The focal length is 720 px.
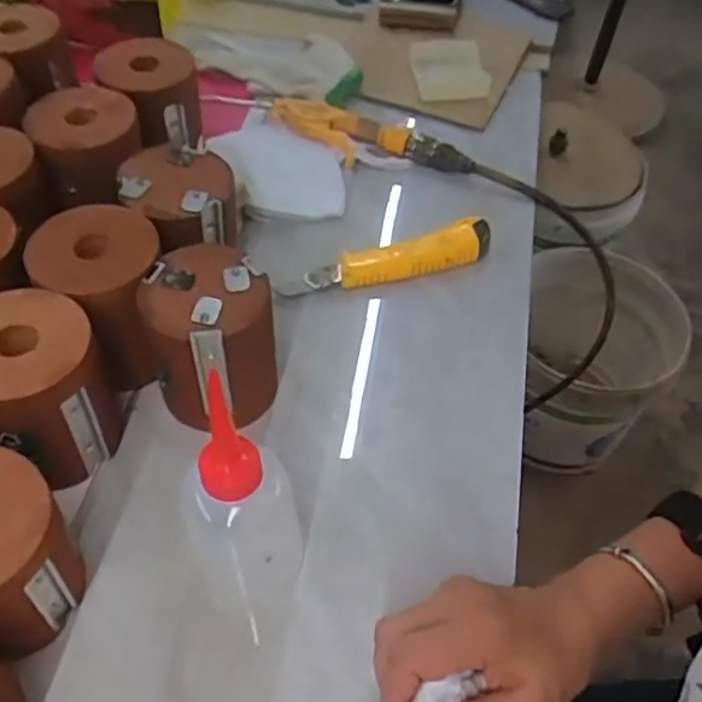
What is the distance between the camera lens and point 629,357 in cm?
137.4

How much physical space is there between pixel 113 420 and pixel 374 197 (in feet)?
1.049

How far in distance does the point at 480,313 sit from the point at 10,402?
344 mm

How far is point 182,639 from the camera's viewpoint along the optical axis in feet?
1.322

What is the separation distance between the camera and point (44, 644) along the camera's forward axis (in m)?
0.390

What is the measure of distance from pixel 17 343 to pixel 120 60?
287 millimetres

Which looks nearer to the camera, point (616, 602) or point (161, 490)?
point (616, 602)

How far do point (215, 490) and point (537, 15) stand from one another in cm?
76.0

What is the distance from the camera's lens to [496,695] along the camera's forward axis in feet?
1.144

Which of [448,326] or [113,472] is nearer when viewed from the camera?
[113,472]

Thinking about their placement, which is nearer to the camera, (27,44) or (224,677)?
(224,677)

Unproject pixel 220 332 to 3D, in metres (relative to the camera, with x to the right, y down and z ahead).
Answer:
(-0.076, -0.011, 0.418)

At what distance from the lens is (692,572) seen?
0.383 metres

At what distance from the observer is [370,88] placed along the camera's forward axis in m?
0.748

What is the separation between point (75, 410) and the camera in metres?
0.419

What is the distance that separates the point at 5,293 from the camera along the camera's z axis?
16.35 inches

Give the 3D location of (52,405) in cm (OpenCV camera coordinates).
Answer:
(-16.2, 3.0, 39.3)

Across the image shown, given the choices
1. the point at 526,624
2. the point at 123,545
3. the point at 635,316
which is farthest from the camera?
the point at 635,316

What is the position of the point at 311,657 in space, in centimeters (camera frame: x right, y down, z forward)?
(-2.2, 17.0, 40.0)

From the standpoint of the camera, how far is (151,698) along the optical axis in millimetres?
386

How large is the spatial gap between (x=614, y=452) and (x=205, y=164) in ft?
3.489

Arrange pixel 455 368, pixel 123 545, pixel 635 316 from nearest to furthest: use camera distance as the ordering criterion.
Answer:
pixel 123 545 < pixel 455 368 < pixel 635 316

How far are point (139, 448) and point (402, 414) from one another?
7.10 inches
